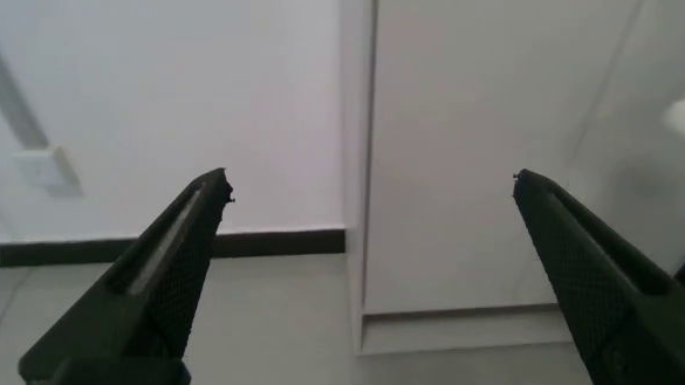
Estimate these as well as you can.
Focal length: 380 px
[request] checking depth order, point (634, 191) or point (274, 136) nearer the camera? Answer in a sentence.
[reply] The nearer one is point (634, 191).
[request] In this picture, how far from the camera is point (286, 203)? Tell me briefly.
[reply] Depth: 84.2 cm.
[request] Compute the norm of the vector from point (634, 191) to point (389, 158). Tell me briefly.
[reply] approx 36.4 cm
